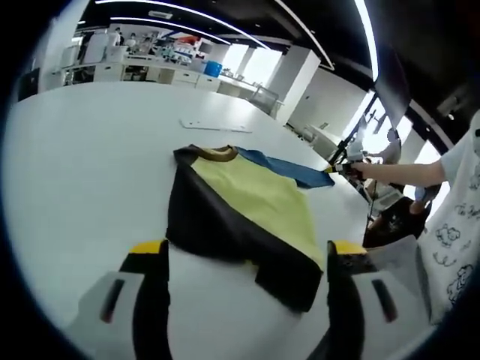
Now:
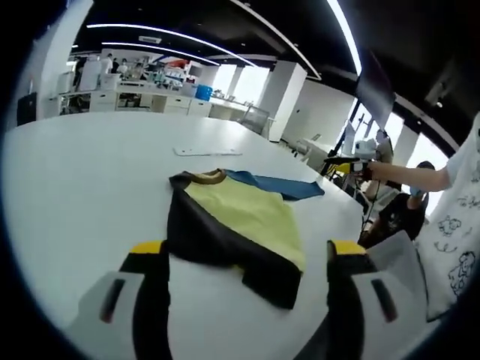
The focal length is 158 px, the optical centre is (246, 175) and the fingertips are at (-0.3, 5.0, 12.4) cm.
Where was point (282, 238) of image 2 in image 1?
[297, 230]
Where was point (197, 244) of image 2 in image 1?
[204, 234]
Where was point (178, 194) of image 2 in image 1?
[183, 170]
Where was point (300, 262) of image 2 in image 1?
[319, 259]
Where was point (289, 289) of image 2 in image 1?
[307, 290]
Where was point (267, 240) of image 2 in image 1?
[282, 231]
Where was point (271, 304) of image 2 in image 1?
[285, 306]
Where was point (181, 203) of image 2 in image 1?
[186, 180]
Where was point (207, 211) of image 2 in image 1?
[216, 193]
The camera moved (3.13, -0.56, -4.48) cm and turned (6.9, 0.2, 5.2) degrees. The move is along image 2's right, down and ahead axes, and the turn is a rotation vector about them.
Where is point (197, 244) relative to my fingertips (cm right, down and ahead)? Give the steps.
Same point in image 1: (204, 234)
Lens distortion: too large to triangulate
Depth ≈ 23.0 cm
Right of the camera ≈ -8.0 cm
Down from the camera ≈ 11.3 cm
From the fingertips = (right, down, depth) − fingertips = (-8.0, 11.3, 23.0) − (-0.3, 5.0, 12.4) = (-7.7, 6.3, 10.6) cm
Would closing now pinch that exact spot? no
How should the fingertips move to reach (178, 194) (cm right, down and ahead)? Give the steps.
Same point in image 1: (183, 170)
Lens distortion: small
Without the rotation = (183, 170) rotated by (-6.9, -0.2, -5.2) degrees = (183, 195)
Disparity in x = 183 − 178 = 5 px, too small to triangulate
Depth ≈ 31.1 cm
Right of the camera ≈ -14.6 cm
Down from the camera ≈ 4.1 cm
From the fingertips = (right, down, depth) − fingertips = (-14.6, 4.1, 31.1) − (-0.3, 5.0, 12.4) = (-14.3, -0.9, 18.7) cm
Would closing now pinch that exact spot? no
